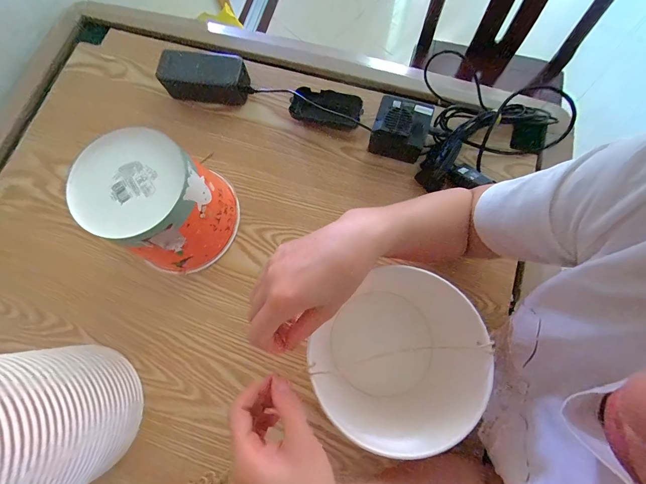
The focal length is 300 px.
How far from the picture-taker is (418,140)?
44.1cm

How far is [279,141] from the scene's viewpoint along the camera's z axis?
18.72 inches

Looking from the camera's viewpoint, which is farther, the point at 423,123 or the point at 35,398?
the point at 423,123

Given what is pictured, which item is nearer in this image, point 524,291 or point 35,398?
point 35,398

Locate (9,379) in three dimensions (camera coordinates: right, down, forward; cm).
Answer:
(-31.6, 13.8, 30.5)

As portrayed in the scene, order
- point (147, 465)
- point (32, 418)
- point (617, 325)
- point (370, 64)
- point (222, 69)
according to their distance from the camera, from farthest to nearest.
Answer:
point (370, 64) > point (222, 69) > point (147, 465) > point (32, 418) > point (617, 325)

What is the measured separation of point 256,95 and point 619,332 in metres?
0.52

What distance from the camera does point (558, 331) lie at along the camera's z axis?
0.26 meters

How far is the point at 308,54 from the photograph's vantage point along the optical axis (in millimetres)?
515

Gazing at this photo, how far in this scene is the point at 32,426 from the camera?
0.30 metres

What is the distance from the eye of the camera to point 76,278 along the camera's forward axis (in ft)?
1.42

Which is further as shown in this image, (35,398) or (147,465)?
(147,465)

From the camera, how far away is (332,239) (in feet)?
0.78

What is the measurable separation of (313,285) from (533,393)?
268 millimetres

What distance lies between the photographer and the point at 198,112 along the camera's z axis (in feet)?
1.61

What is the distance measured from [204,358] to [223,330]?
0.140 feet

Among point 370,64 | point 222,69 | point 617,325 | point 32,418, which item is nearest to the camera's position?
point 617,325

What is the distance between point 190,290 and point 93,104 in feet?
1.20

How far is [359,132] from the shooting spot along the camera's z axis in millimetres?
463

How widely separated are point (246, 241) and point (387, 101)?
0.28 meters

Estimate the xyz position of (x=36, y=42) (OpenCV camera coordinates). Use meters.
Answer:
(-0.535, -0.374, 0.567)

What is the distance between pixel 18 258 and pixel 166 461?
35.9 cm

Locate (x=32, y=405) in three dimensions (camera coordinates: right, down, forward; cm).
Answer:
(-29.9, 16.8, 31.1)
